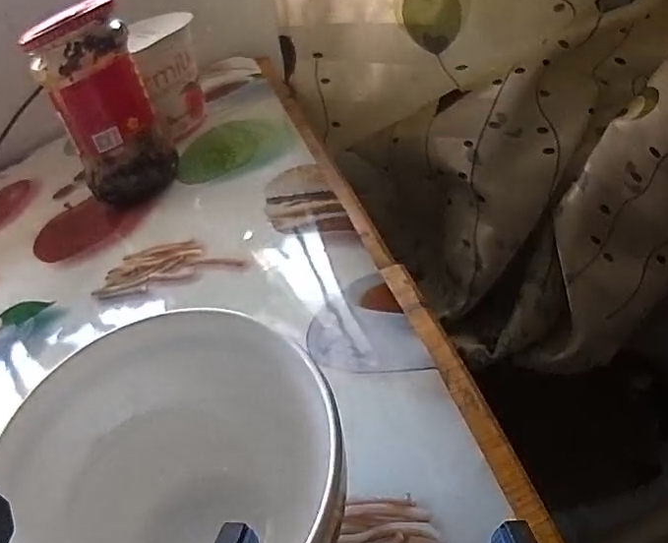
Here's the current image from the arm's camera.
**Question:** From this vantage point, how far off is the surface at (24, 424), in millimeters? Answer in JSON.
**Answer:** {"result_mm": 164}

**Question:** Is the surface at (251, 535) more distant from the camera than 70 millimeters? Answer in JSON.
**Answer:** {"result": true}

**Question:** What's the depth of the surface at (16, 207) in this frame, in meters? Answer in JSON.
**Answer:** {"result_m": 0.463}

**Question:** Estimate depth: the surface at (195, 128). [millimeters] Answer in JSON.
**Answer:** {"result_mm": 460}

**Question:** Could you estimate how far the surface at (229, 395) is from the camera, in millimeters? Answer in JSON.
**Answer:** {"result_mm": 171}

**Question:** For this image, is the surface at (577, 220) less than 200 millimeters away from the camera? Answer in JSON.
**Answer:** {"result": false}

